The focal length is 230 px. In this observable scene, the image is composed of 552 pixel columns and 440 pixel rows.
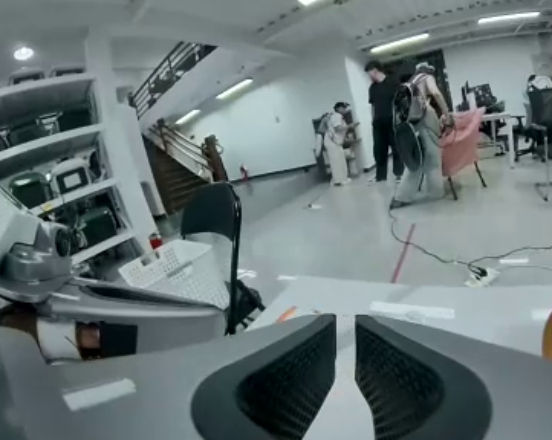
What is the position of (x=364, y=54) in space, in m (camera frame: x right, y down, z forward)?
(1.833, -3.863, 4.291)

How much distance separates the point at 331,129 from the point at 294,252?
2434 millimetres

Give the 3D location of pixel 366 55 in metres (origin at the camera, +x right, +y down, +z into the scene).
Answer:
(1.894, -3.873, 4.344)

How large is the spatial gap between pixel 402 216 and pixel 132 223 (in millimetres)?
2489

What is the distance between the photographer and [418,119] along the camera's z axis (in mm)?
1651

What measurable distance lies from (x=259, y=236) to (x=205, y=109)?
15.646ft

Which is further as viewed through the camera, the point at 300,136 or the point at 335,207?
the point at 300,136

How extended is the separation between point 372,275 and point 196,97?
597.4 cm

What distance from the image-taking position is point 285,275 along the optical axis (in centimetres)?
169.4

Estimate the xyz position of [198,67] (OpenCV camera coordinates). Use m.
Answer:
(-1.754, -3.016, 4.299)

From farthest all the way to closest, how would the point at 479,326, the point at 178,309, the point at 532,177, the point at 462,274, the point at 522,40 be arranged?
the point at 522,40 > the point at 532,177 > the point at 462,274 > the point at 479,326 > the point at 178,309

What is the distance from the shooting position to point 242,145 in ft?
19.294

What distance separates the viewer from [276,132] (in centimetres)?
511.0

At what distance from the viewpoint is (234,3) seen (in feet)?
7.760

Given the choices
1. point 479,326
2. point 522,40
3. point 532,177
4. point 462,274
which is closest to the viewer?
point 479,326

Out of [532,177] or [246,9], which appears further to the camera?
[246,9]

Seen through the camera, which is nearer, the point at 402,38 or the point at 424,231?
the point at 424,231

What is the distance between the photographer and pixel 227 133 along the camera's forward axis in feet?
19.734

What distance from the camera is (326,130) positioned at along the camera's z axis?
11.754 feet

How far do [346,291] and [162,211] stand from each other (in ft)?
13.961

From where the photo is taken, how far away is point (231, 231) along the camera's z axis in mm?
752

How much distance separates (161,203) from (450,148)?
4454 millimetres

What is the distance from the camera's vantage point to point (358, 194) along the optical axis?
2911mm
